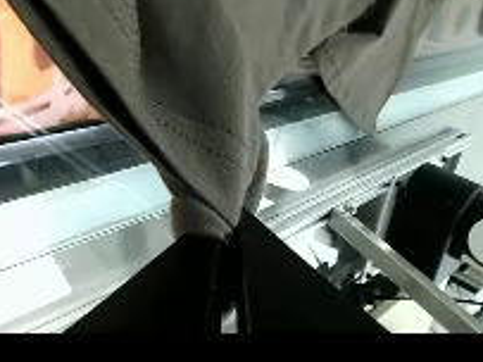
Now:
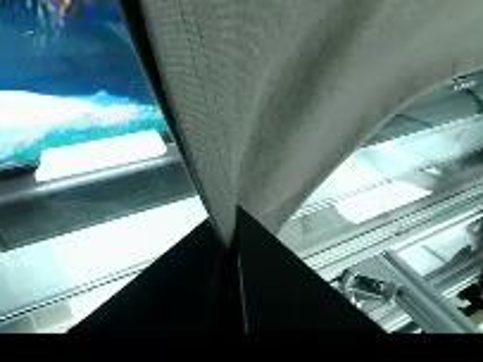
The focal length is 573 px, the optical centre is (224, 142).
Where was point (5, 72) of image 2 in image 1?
out of view
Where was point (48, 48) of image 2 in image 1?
out of view
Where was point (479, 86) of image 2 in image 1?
[282, 96]
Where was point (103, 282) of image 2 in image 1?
out of view
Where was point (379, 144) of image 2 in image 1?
hidden
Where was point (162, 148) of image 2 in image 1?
out of view
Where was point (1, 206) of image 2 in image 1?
out of view
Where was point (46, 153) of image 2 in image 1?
out of view
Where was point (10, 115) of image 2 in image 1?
out of view
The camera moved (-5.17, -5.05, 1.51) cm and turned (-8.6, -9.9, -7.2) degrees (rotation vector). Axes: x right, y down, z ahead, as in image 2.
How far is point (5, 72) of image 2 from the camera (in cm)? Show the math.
Same point in image 1: out of view, so can't triangulate
Estimated depth ≈ 19.5 cm
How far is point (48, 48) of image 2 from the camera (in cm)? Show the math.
Same point in image 1: out of view, so can't triangulate
Estimated depth ≈ 19.9 cm
